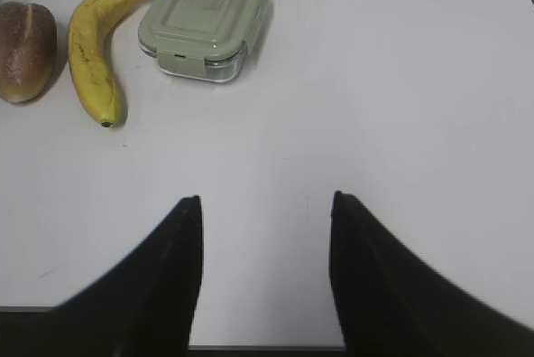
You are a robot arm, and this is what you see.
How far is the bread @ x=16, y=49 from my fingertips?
Around 0.382 meters to the bread @ x=16, y=49.
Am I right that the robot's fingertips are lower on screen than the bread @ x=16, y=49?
Yes.
